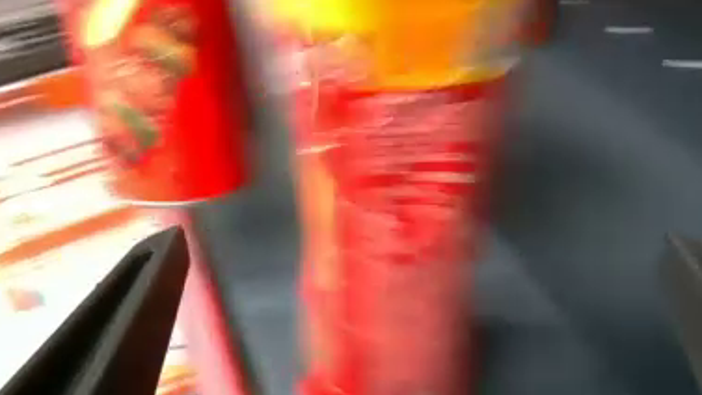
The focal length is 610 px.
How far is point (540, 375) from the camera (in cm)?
27.5
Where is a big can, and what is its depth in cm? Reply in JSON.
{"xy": [144, 64], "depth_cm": 24.4}
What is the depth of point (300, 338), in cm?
29.2
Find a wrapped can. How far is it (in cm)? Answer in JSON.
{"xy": [386, 269], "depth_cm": 20.0}
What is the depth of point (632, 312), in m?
0.30
